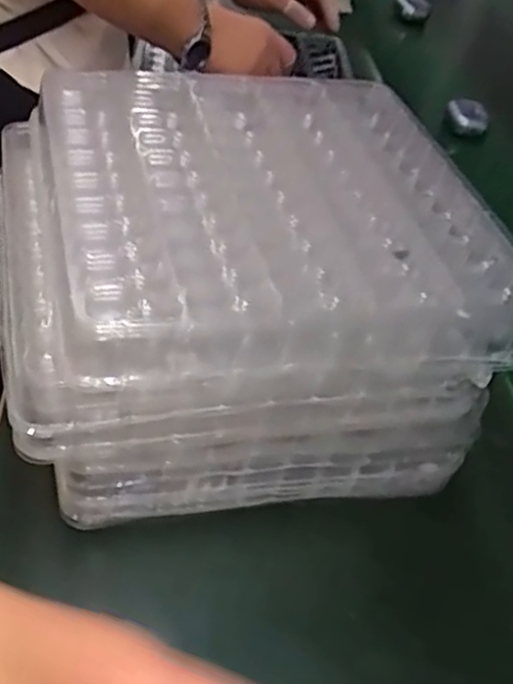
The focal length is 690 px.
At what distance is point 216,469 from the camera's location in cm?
40.3

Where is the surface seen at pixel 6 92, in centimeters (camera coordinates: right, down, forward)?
(-25.9, -25.4, 69.9)

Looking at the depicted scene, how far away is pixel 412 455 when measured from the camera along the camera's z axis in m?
0.441

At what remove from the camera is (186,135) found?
0.490 metres

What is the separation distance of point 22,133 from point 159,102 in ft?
0.334

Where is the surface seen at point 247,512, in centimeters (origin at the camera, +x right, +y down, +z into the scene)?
(-0.8, 11.6, 45.6)

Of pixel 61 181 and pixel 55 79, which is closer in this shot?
pixel 61 181

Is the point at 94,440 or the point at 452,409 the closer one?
the point at 94,440

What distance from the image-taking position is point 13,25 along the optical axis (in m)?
0.682

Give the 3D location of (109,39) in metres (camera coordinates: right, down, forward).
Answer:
(-0.166, -0.327, 0.770)

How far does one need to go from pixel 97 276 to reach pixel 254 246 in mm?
107

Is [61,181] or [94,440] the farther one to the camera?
[61,181]

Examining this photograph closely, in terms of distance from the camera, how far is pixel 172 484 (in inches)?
15.80

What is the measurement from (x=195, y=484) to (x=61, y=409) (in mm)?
107

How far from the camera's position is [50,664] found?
7.75 inches

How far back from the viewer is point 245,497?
43.0cm

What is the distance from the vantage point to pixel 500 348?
39.0 centimetres

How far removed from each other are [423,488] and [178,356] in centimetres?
21.2

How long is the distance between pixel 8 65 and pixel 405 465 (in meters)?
0.560

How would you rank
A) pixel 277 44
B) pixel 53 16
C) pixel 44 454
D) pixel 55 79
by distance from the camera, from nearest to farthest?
pixel 44 454, pixel 55 79, pixel 53 16, pixel 277 44

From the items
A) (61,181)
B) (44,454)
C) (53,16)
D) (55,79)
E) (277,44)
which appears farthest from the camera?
(277,44)

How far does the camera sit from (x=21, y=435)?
34.8 centimetres

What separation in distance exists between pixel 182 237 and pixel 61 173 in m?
0.090
